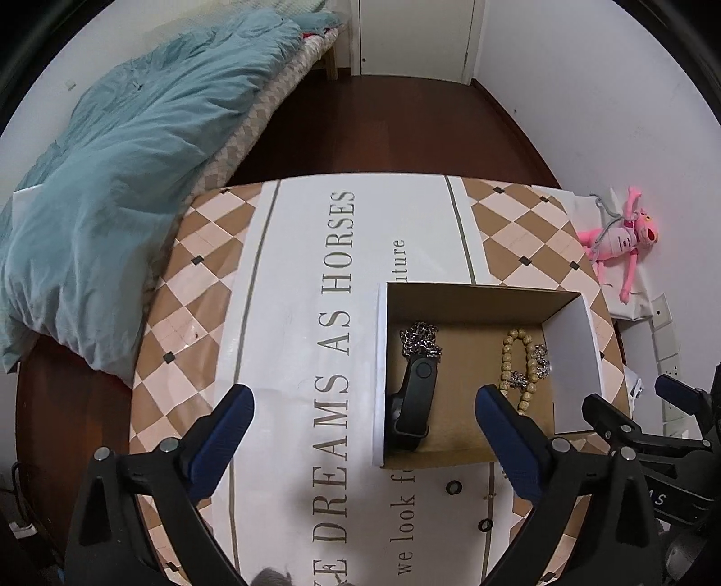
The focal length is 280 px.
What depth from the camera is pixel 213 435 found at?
75 mm

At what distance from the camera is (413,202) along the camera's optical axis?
312 millimetres

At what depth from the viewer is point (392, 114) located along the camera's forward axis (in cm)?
121.3

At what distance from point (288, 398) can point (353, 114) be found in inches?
58.53

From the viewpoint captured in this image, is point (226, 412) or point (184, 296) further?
point (184, 296)

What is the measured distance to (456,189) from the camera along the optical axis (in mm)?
323

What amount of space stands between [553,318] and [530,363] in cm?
5.0

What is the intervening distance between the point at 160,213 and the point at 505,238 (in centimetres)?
42.9

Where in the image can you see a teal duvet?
(112,180)

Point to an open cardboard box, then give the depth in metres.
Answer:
[572, 352], 0.188 metres

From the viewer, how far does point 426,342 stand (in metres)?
0.232

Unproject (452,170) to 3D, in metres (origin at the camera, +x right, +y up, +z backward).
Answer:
(0.369, 0.560, -0.999)

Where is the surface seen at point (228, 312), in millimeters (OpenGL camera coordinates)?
(-133, -5, -252)

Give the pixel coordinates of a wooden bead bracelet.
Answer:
[517, 360]

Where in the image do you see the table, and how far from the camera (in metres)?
(293, 293), 0.260 metres

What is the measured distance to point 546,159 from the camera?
36.90 inches

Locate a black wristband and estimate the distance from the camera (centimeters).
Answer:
(412, 400), 16.8 centimeters

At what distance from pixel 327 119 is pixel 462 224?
128.4cm

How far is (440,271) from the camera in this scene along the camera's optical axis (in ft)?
0.886

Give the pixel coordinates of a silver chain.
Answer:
(421,338)

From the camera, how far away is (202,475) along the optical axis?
62mm

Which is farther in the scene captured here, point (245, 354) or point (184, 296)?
point (184, 296)

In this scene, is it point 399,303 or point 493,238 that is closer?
point 399,303
